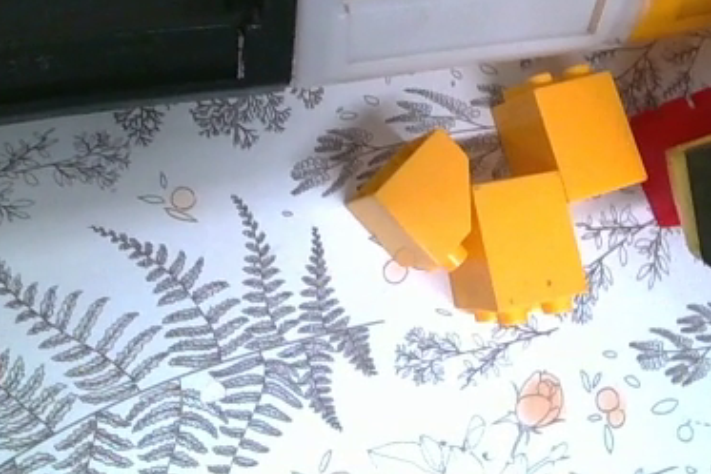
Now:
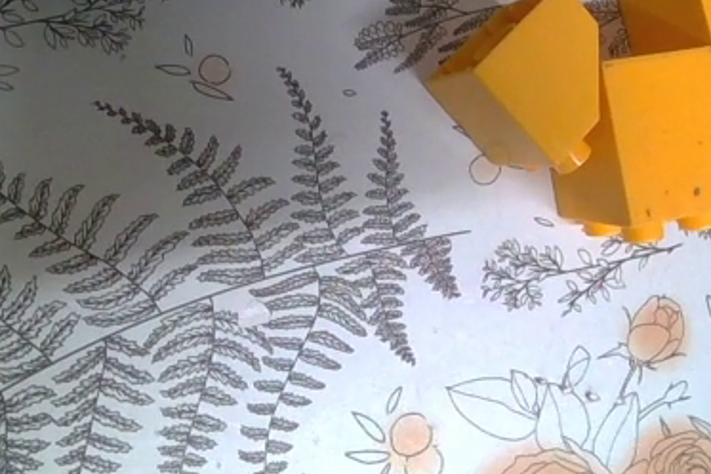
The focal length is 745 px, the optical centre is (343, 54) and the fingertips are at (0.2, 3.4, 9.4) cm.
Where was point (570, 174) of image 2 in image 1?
[453, 272]
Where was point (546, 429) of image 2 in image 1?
out of view
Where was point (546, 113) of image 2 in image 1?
[430, 225]
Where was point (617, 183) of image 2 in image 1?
[487, 278]
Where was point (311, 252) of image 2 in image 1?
[258, 340]
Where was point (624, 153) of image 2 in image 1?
[490, 254]
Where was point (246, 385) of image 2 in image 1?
[207, 450]
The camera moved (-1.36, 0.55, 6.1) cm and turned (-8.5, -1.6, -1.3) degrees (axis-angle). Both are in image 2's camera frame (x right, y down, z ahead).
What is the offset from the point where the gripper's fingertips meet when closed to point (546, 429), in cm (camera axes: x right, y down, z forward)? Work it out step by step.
In image 1: out of view, so can't triangulate
Depth: about 18.6 cm
Right of the camera = (x - centre x) * depth / focal length = (546 - 343) * 18.6 / 745 = 5.1 cm
Down from the camera = (y - centre y) * depth / focal length = (429 - 54) * 18.6 / 745 = 9.4 cm
Offset = (right, down, depth) - fingertips = (5.1, 9.4, 18.6) - (0.2, 3.4, 9.4) = (4.9, 6.0, 9.2) cm
If I closed now, would that point be between the fingertips? no
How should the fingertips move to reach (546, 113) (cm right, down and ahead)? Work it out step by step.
In image 1: (430, 225)
Lens distortion: small
Corrected for the turn = (430, 225) rotated by (8.5, 1.6, 1.3) degrees = (446, 114)
Parallax in x = 446 - 546 = -100 px
Pixels from centre = 446 - 343 = 103 px
Depth = (focal length * move right - pixels from centre * move ahead) / parallax = (745 * (-1.36) - 103 * 6.1) / (-100) = (-1013.2 - 628.3) / (-100) = -1641.5 / (-100) = 16.4 cm
Right of the camera = (x - centre x) * depth / focal length = (546 - 343) * 16.4 / 745 = 4.5 cm
Down from the camera = (y - centre y) * depth / focal length = (113 - 54) * 16.4 / 745 = 1.3 cm
Offset = (right, down, depth) - fingertips = (4.5, 1.3, 16.4) - (0.2, 3.4, 9.4) = (4.3, -2.1, 7.0) cm
If I closed now, would that point be between the fingertips? no
